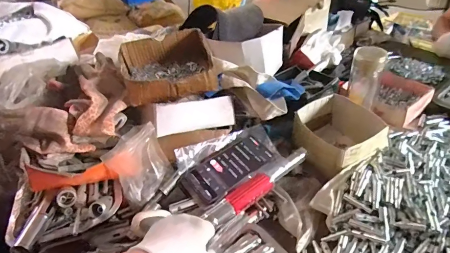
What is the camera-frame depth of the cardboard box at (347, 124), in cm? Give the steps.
Edges: (307, 160), (380, 118)
Actual span across the view ≈ 17.9 cm
Apparent span = √((380 − 307)² + (160 − 118)²) = 84 px
Focal length ≈ 320 px
Depth = focal length × actual span ÷ apparent span = 320 × 17.9 ÷ 84 = 68.2 cm
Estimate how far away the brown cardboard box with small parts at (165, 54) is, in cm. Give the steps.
Edges: (122, 76), (211, 57)
Actual span across the view ≈ 18.4 cm
Apparent span = √((211 − 122)² + (76 − 57)²) = 91 px
Depth = focal length × actual span ÷ apparent span = 320 × 18.4 ÷ 91 = 64.7 cm
